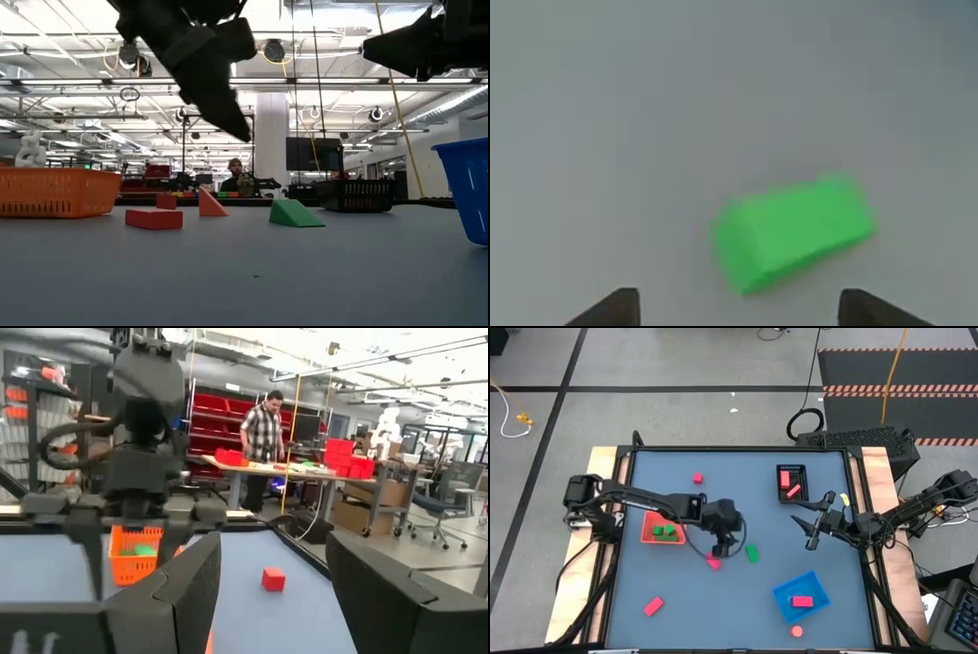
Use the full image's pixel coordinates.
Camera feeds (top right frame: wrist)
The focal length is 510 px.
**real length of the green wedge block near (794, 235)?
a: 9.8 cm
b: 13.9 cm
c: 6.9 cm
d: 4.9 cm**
c

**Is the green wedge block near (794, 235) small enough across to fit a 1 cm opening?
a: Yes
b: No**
b

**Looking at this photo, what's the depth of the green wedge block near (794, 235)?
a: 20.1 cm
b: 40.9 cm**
a

